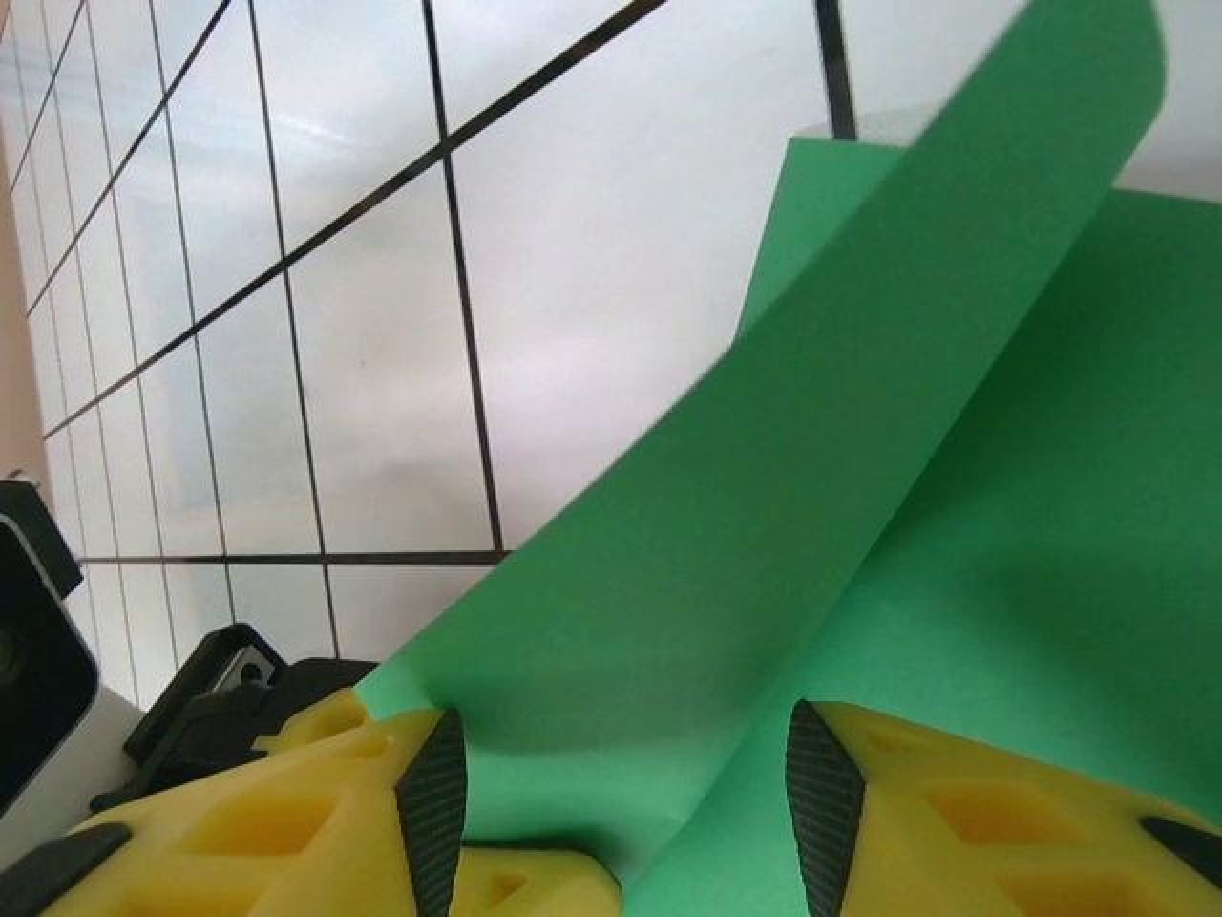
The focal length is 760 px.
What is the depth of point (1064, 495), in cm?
9.4
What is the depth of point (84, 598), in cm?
55.6
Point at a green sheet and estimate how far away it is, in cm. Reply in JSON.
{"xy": [638, 640], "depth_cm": 9.0}
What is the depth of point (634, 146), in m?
0.140
